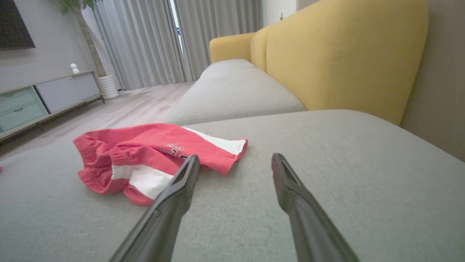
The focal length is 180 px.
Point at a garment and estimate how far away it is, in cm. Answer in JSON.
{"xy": [145, 153], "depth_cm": 24.2}
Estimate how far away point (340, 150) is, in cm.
29.2
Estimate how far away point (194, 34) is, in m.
3.244
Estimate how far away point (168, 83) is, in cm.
362.4
